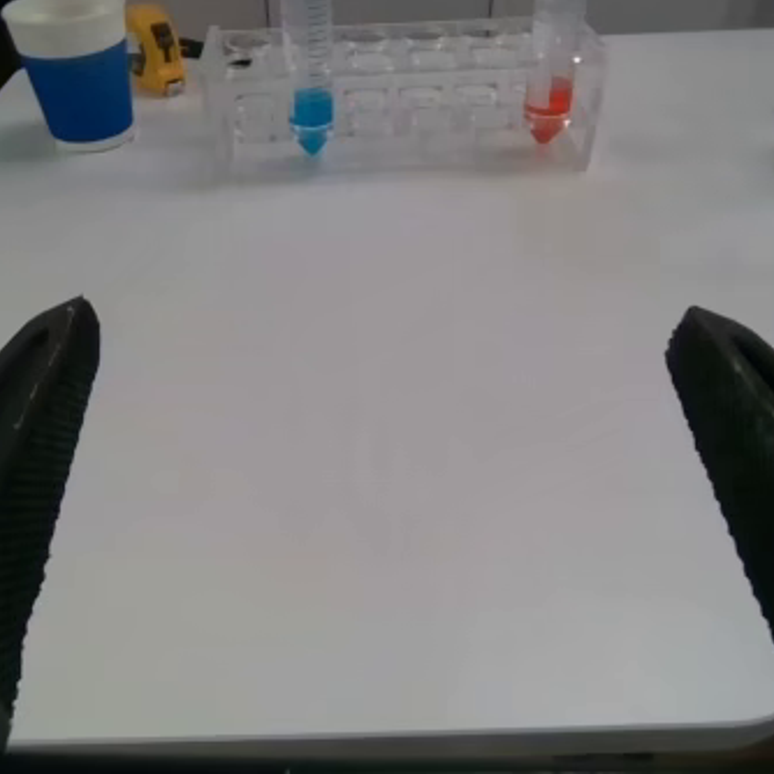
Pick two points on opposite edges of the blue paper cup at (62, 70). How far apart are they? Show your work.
Actual span ≈ 6.2 cm
Endpoints: (28, 73), (125, 65)
Span in pixels = √((125 − 28)² + (73 − 65)²) = 97 px
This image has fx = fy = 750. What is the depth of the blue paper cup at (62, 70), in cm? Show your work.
Depth = focal length × actual span / span in pixels = 750 × 6.2 / 97 = 47.9 cm
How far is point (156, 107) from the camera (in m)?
0.57
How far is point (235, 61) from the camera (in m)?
0.47
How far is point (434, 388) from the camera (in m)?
0.33
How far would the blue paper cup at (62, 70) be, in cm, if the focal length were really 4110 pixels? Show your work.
Depth = focal length × actual span / span in pixels = 4110 × 6.2 / 97 = 262.7 cm
